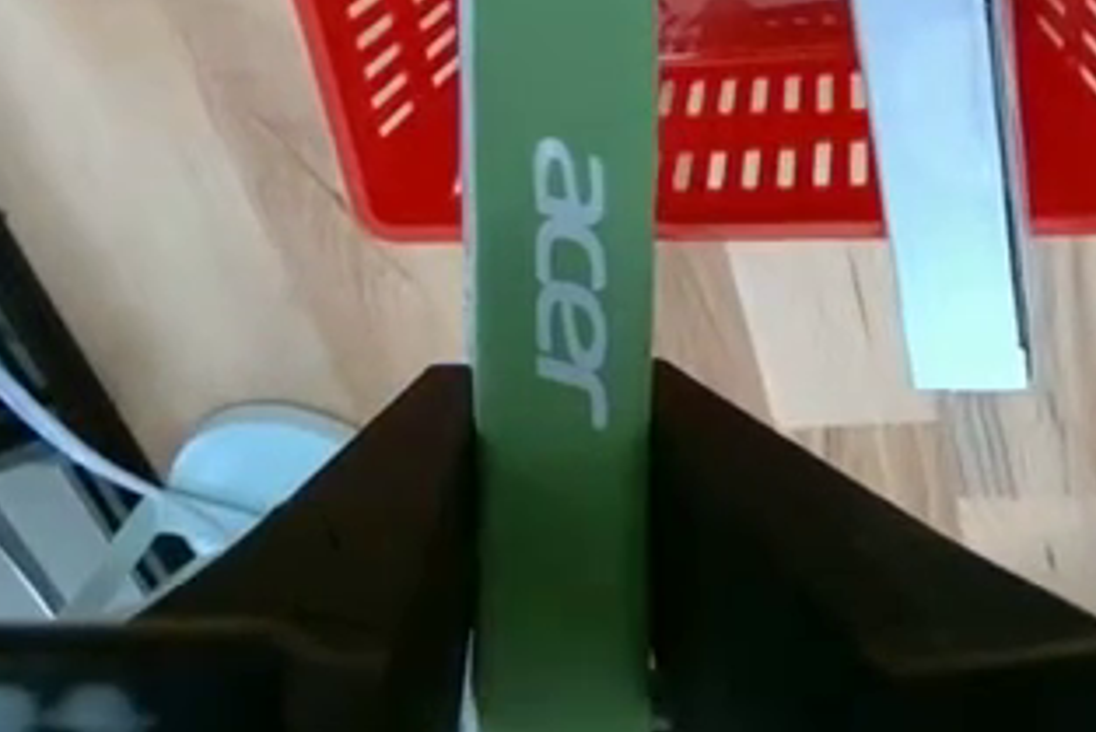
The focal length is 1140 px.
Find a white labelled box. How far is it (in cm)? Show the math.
Location: (940, 36)
Opposite edges: (856, 28), (1004, 5)
Span in the image = sqrt((1004 - 856)^2 + (28 - 5)^2) = 150 px
Physical span: about 1.7 cm
Depth = focal length * physical span / span in the image = 1140 * 1.7 / 150 = 12.9 cm
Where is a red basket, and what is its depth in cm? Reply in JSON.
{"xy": [730, 141], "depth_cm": 24.2}
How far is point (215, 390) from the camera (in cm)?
38.5
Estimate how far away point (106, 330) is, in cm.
38.3
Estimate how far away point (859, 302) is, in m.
0.29
